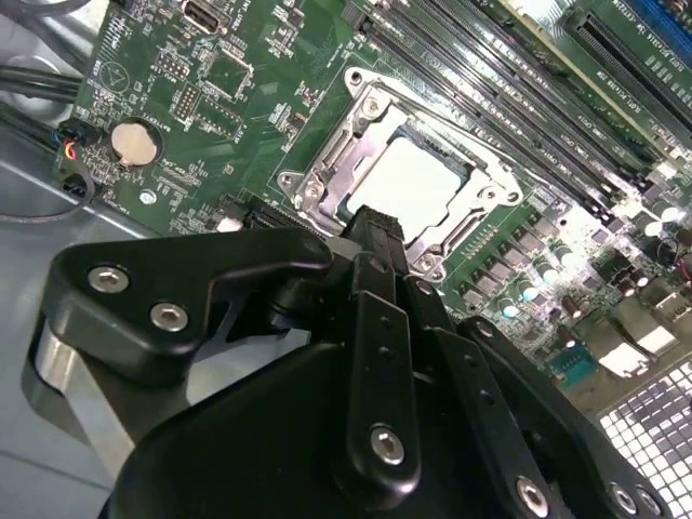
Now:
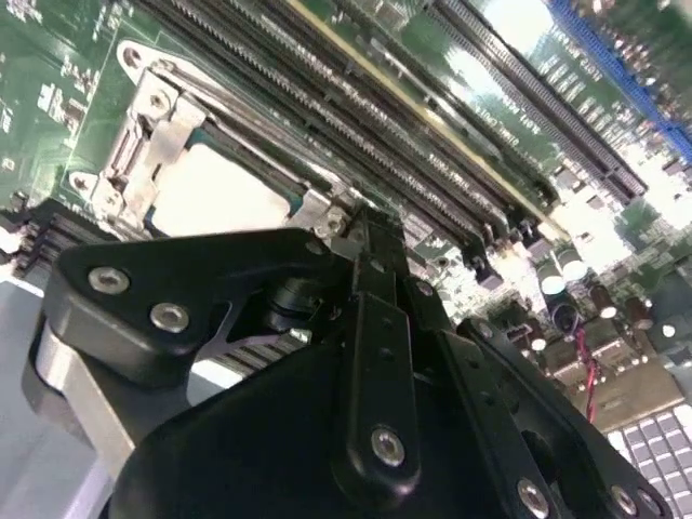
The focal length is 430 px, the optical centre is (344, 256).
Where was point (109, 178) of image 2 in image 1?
[319, 172]
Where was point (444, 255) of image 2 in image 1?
[564, 217]
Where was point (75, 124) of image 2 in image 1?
[294, 132]
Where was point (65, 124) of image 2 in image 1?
[286, 133]
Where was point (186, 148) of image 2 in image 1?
[388, 143]
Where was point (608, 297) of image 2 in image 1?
[690, 238]
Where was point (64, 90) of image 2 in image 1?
[293, 106]
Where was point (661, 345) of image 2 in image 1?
out of view
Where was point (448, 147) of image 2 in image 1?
[577, 127]
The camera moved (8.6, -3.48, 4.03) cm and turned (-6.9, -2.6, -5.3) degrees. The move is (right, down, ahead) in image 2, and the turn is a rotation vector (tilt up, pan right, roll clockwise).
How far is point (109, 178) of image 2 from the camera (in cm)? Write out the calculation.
In image 1: (319, 172)
Lens distortion: small
Without the rotation = (319, 172) rotated by (6.9, 2.6, 5.3) degrees = (349, 116)
Shift in x = 349 - 109 = 240 px
Pixels from centre = 349 - 344 = 5 px
Depth = (focal length · move right - pixels from centre · move ahead) / shift = (430 · 8.6 - 5 · 4.03) / 240 = (3698 - 20.15) / 240 = 3677.85 / 240 = 15.3 cm
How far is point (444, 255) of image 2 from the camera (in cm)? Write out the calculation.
In image 1: (564, 217)
Lens distortion: small
Without the rotation = (564, 217) rotated by (6.9, 2.6, 5.3) degrees = (598, 185)
Shift in x = 598 - 444 = 154 px
Pixels from centre = 598 - 344 = 254 px
Depth = (focal length · move right - pixels from centre · move ahead) / shift = (430 · 8.6 - 254 · 4.03) / 154 = (3698 - 1023.62) / 154 = 2674.38 / 154 = 17.4 cm
